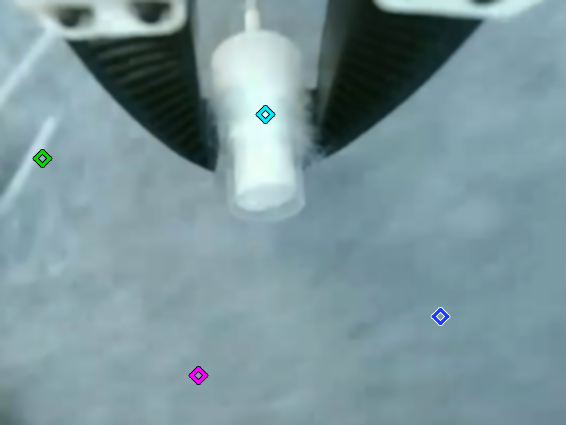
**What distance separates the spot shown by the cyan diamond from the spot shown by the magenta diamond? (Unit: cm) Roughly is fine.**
around 7 cm

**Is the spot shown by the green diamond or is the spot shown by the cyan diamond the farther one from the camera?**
the spot shown by the green diamond

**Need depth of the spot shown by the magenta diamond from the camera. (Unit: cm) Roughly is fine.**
around 12 cm

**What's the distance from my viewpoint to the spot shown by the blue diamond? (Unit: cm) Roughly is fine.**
around 13 cm

